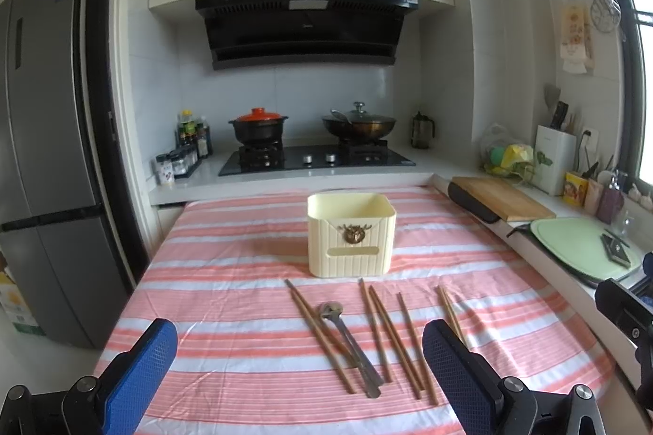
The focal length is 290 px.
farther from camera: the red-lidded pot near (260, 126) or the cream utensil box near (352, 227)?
the red-lidded pot
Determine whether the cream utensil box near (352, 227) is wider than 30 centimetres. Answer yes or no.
no
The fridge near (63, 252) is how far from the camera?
93.2 centimetres
